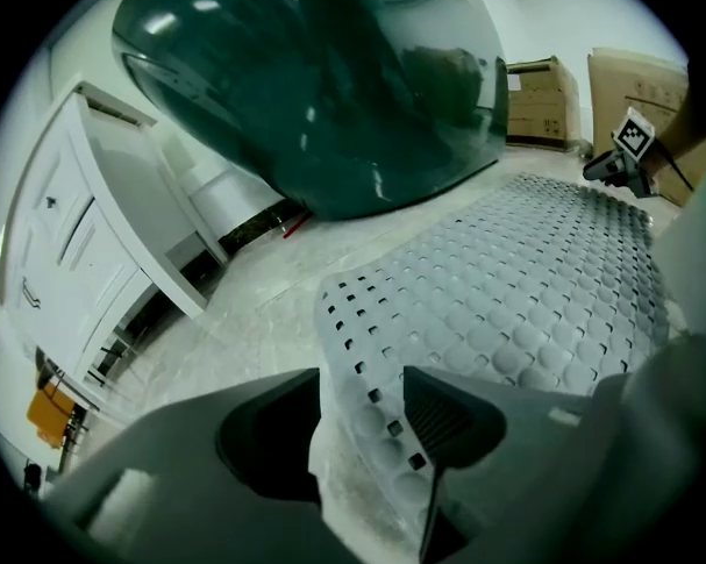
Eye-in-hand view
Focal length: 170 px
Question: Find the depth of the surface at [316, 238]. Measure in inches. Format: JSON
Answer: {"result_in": 18.5}

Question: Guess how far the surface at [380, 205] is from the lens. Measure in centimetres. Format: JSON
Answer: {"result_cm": 41.4}

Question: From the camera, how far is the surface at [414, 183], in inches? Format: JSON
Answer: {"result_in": 14.5}

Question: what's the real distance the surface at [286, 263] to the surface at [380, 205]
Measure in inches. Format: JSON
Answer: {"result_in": 10.9}

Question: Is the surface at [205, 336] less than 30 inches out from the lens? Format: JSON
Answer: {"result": true}

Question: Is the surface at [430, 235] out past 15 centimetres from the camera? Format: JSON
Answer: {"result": true}

